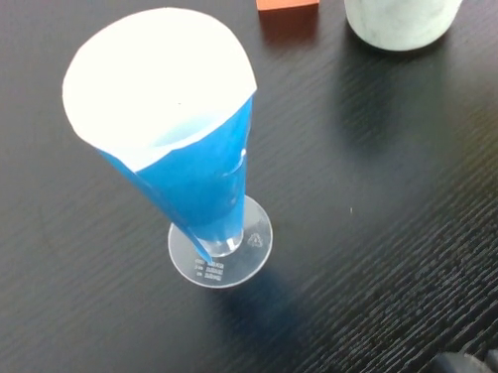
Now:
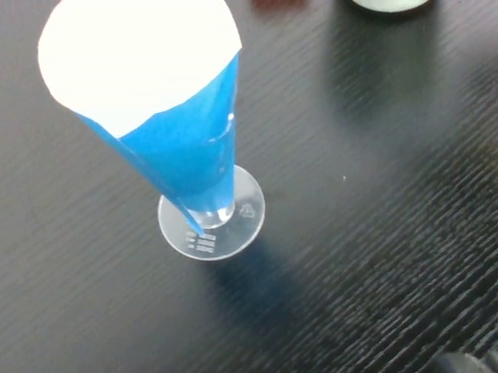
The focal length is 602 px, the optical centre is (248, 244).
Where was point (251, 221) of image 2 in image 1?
[259, 250]
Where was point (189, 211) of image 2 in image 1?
[199, 240]
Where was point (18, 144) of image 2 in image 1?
[33, 170]
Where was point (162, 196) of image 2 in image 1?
[172, 224]
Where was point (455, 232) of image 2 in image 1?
[460, 265]
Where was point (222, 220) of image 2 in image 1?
[231, 249]
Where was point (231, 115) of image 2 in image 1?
[244, 151]
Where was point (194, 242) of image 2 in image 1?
[203, 270]
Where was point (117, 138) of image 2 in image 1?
[134, 172]
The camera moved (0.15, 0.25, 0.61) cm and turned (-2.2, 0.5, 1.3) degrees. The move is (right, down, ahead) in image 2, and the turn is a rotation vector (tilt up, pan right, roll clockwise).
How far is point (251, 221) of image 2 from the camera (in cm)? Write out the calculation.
In image 1: (259, 250)
Lens distortion: small
Corrected for the turn = (259, 250) rotated by (2.2, -0.5, -1.3) degrees = (254, 227)
Parallax in y = 227 - 221 = 6 px, too small to triangulate
Depth by eye: about 30.2 cm
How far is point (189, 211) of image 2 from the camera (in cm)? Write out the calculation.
In image 1: (199, 240)
Lens distortion: small
Corrected for the turn = (199, 240) rotated by (2.2, -0.5, -1.3) degrees = (193, 218)
Parallax in y = 218 - 211 = 7 px, too small to triangulate
Depth by eye: about 26.9 cm
